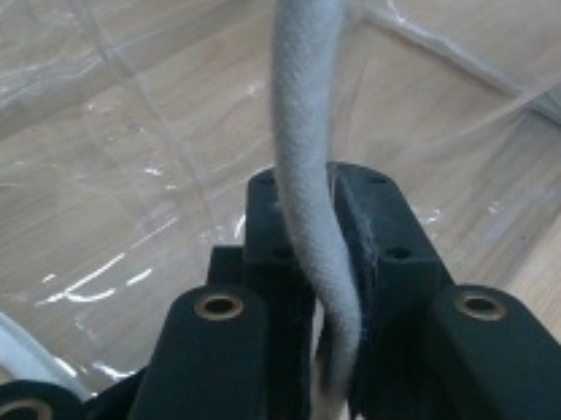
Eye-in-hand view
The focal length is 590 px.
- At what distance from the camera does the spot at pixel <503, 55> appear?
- 0.312 meters
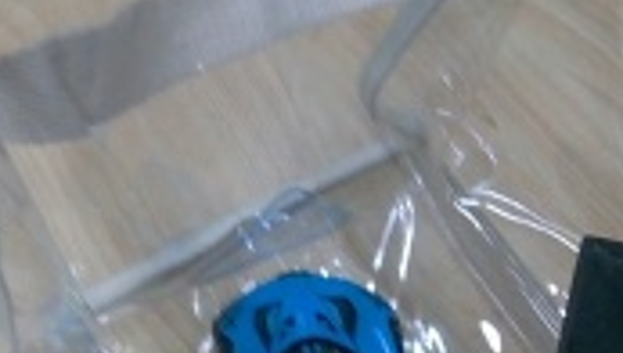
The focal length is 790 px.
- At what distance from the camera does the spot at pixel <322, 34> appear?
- 0.394 meters
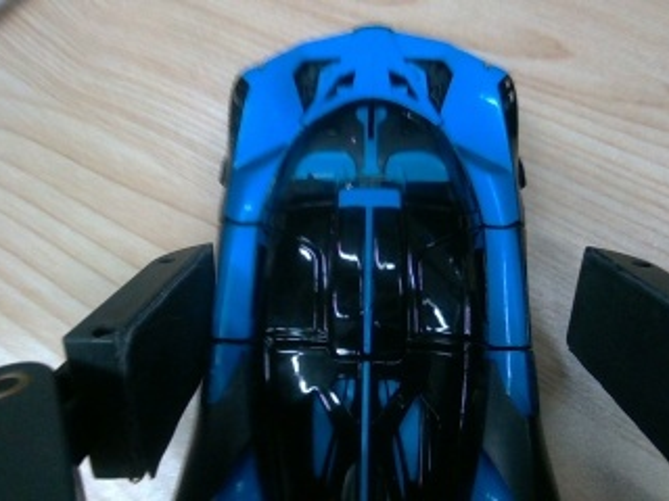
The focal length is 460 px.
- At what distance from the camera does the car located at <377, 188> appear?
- 0.085 meters
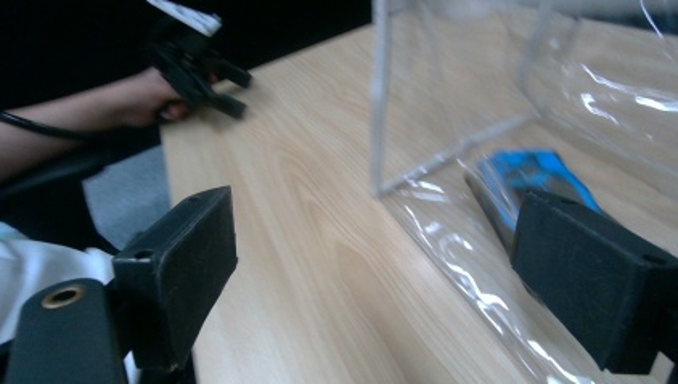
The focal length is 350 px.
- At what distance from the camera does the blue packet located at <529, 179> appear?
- 0.262 meters
